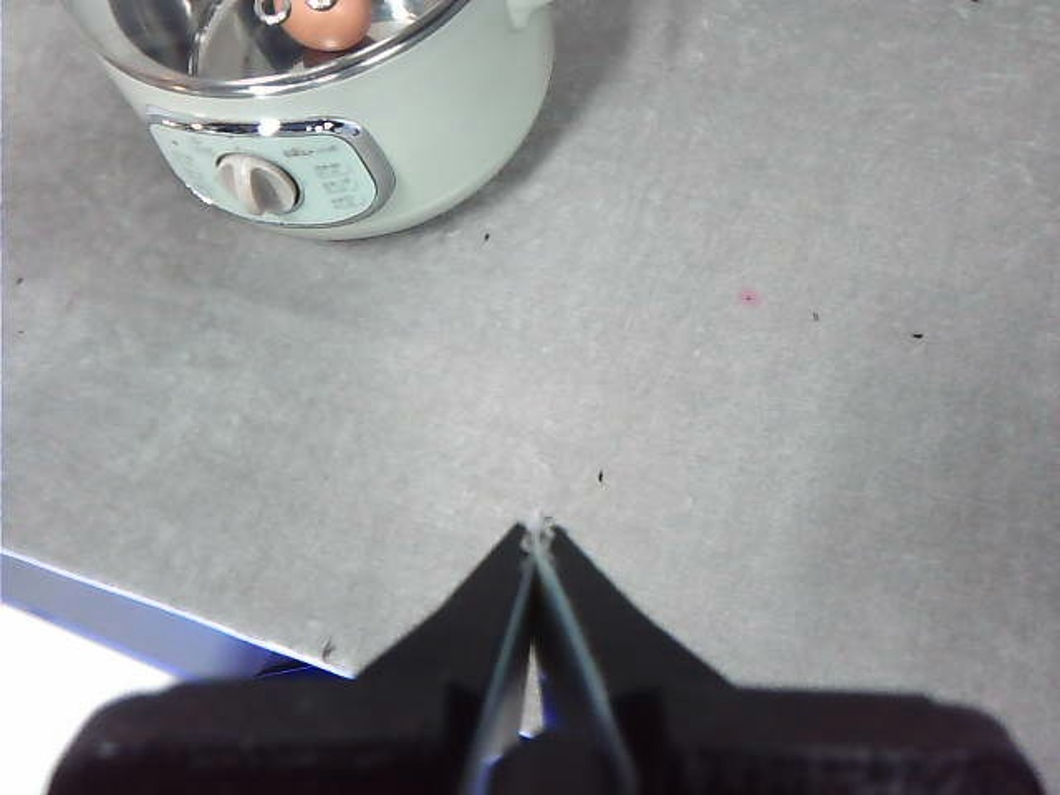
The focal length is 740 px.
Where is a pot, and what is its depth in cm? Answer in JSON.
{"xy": [431, 133], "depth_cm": 37.8}
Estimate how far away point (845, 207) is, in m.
0.43
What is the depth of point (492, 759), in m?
0.09
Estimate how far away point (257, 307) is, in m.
0.45
